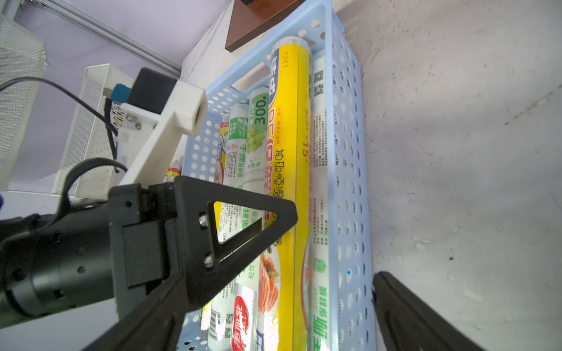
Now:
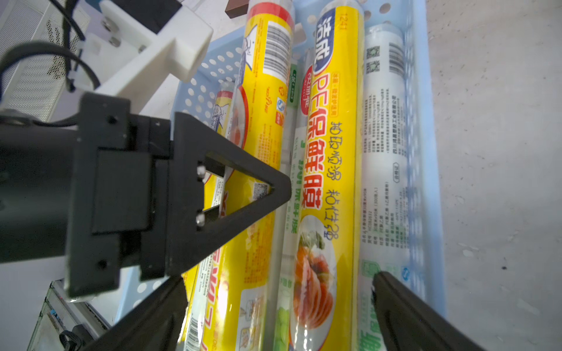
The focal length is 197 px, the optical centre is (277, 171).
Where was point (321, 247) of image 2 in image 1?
[270, 252]
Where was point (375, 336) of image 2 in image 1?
[322, 319]
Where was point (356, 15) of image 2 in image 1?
[297, 50]
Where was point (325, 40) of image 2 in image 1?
[272, 78]
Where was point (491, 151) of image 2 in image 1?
[438, 147]
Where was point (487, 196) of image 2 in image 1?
[436, 191]
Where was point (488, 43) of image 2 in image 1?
[433, 38]
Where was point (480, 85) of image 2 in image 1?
[427, 82]
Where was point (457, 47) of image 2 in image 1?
[407, 48]
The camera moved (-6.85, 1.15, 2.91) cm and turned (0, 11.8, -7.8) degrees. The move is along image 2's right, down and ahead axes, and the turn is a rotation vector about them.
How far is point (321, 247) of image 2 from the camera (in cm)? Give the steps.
Match in image 1: (270, 252)
Lens distortion: small, but non-square pixels can throw off triangulation
Estimated depth ≈ 11.4 cm
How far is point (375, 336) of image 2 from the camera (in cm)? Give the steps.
Match in image 1: (322, 319)
Lens distortion: small, but non-square pixels can throw off triangulation
Estimated depth ≈ 11.7 cm
